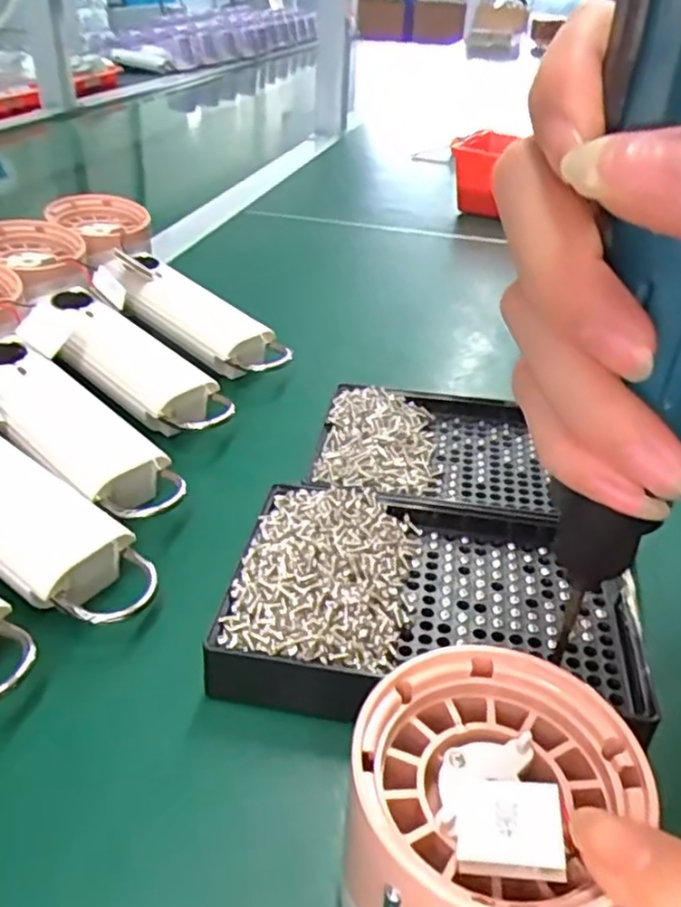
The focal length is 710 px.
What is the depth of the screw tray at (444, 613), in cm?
25.0
